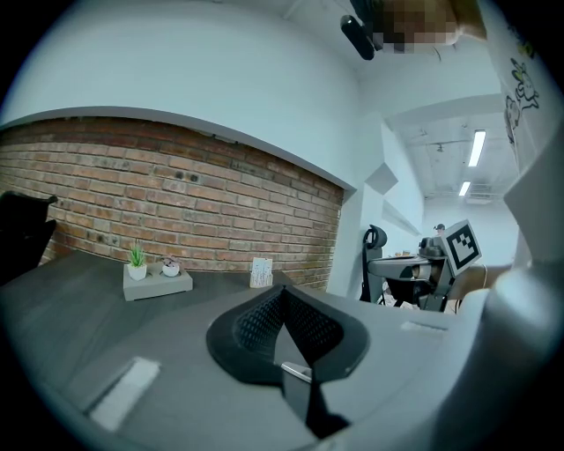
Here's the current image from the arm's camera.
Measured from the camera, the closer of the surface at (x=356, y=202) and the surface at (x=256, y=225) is the surface at (x=256, y=225).
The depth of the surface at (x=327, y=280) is 42.3 inches.
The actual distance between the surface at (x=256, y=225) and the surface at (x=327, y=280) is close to 31.6 inches.
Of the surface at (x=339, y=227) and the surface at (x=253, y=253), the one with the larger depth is the surface at (x=339, y=227).
